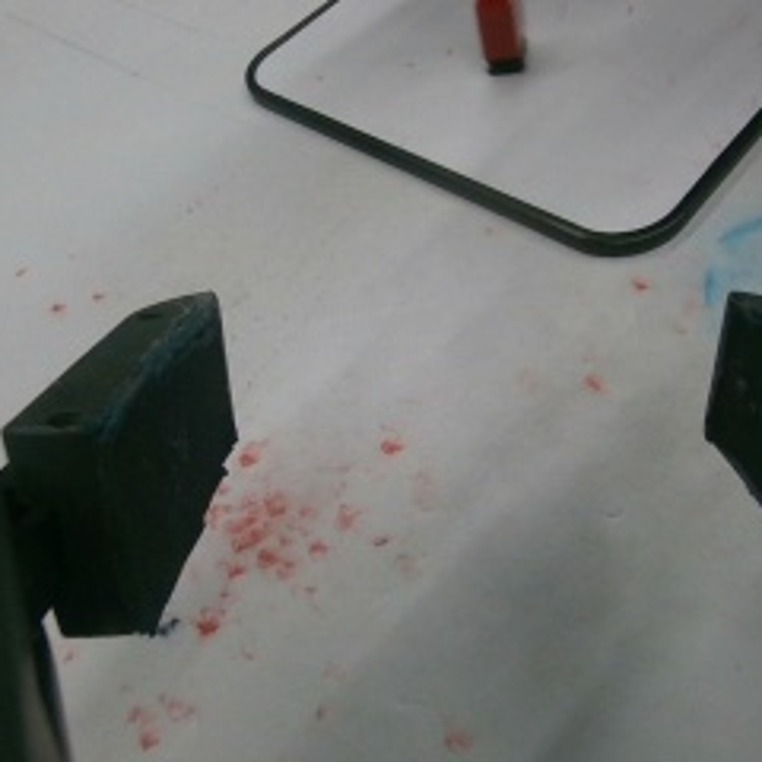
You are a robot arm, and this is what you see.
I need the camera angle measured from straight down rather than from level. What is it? Approx. 35 deg
